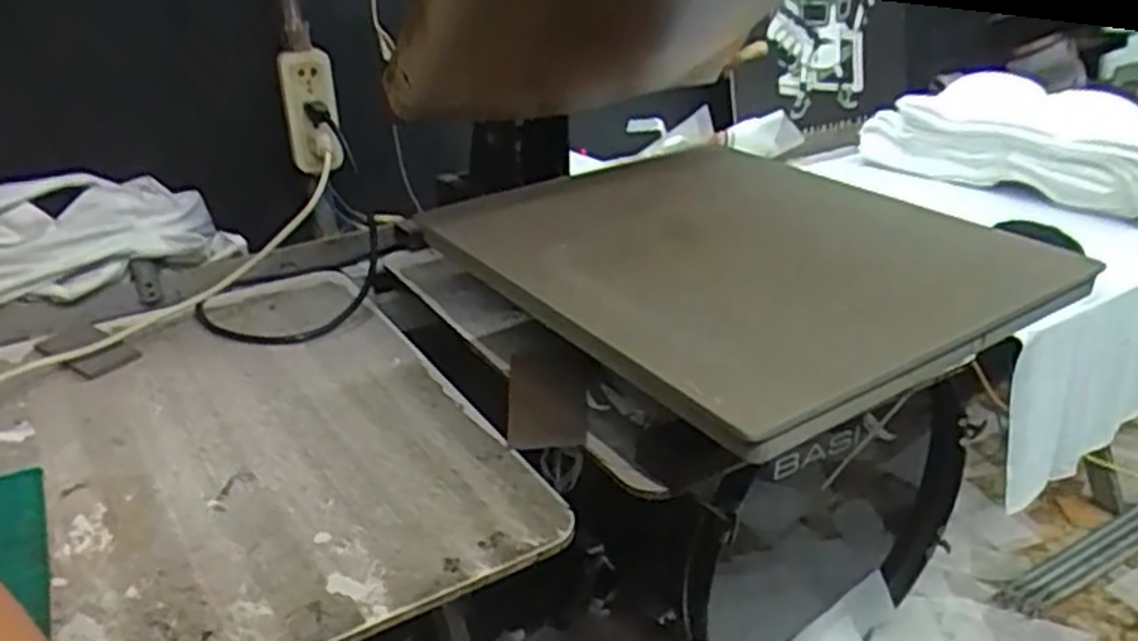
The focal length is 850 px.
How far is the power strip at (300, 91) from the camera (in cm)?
103.6
